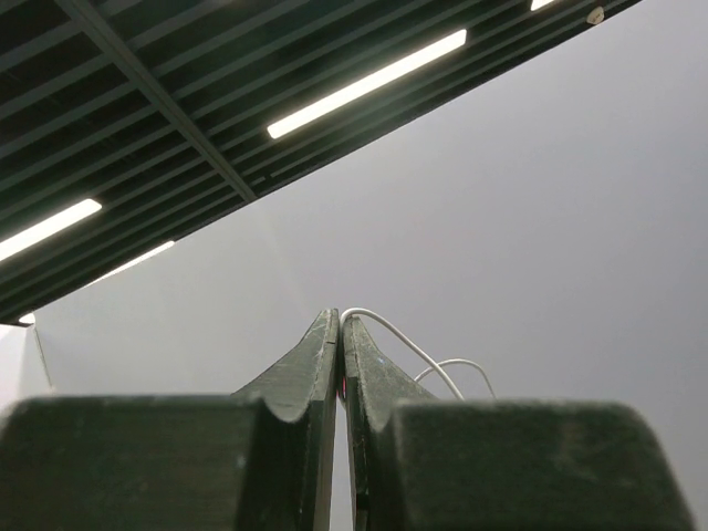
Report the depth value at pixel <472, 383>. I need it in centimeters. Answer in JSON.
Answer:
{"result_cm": 56.5}
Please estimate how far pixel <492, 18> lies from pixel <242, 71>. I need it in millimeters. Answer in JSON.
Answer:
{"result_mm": 1401}
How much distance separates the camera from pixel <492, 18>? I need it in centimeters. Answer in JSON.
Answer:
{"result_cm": 231.9}
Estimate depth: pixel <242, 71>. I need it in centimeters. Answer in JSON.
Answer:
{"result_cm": 190.8}
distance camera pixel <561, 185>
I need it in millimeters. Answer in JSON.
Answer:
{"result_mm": 604}
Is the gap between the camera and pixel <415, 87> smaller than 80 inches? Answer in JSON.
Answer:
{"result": false}
